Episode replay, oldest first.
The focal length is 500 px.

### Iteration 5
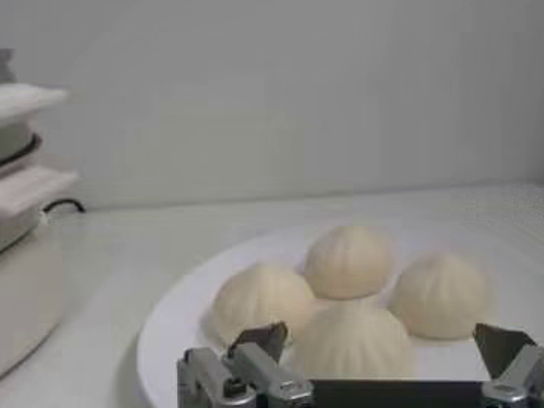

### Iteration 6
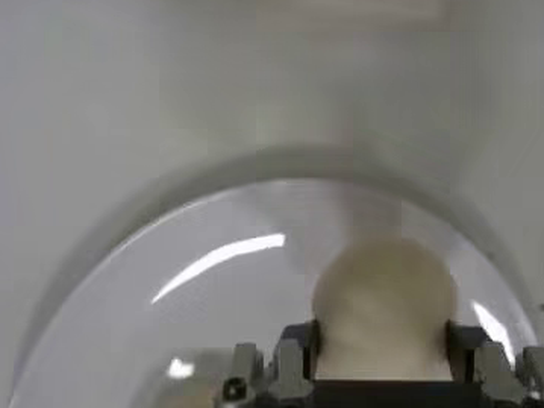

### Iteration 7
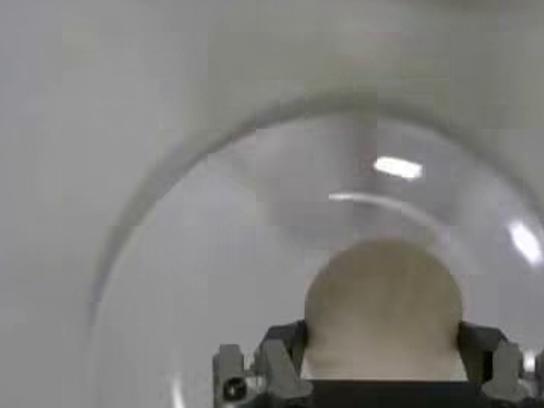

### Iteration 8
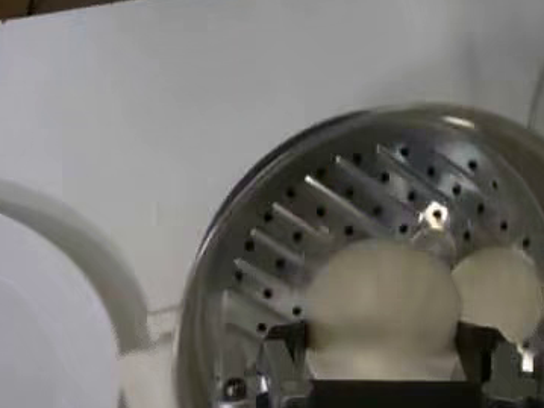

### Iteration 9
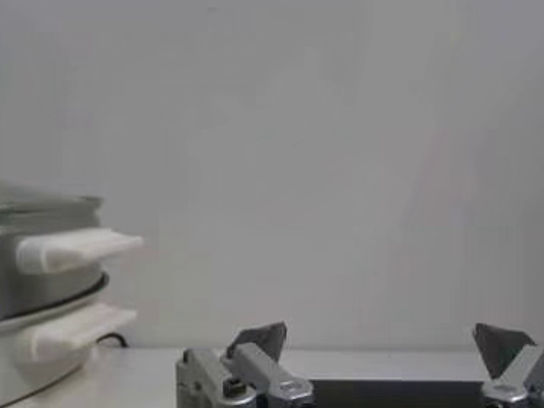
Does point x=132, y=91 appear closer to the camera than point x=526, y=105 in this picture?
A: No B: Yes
A
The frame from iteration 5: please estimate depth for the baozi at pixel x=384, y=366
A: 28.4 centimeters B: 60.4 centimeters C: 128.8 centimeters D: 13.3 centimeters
A
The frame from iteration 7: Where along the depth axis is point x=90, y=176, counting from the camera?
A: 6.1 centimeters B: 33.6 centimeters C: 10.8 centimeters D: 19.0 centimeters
B
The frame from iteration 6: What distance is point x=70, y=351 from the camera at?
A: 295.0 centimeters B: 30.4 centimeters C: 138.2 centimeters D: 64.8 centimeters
B
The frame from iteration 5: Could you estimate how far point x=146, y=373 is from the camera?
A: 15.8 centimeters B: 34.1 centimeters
B
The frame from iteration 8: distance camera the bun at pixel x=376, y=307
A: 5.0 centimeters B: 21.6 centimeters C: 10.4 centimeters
B
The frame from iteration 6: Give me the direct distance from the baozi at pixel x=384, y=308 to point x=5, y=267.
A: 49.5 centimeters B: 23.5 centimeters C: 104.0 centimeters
B
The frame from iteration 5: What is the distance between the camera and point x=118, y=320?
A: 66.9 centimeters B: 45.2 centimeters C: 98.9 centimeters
B
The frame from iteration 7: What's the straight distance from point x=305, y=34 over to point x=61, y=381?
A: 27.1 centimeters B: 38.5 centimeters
A
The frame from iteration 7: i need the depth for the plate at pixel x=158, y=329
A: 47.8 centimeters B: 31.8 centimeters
B
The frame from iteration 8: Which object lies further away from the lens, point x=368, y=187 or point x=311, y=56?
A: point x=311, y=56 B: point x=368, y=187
A
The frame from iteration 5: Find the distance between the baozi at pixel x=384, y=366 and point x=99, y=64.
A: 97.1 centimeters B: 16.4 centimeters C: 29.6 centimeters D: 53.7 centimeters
D
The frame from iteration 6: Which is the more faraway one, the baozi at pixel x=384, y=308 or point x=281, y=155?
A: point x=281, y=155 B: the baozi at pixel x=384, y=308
A
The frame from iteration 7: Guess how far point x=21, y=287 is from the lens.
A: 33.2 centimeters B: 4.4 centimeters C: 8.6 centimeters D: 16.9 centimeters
A
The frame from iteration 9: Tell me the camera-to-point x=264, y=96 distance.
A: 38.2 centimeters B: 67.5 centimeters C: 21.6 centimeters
B
